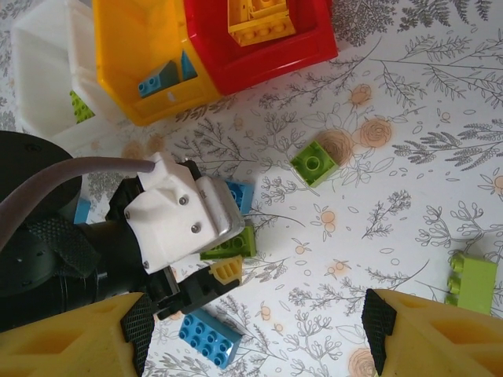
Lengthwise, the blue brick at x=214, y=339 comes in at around 0.064 m.
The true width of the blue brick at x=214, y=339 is 0.036 m.
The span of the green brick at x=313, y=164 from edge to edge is 0.030 m.
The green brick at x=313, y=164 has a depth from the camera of 0.283 m.
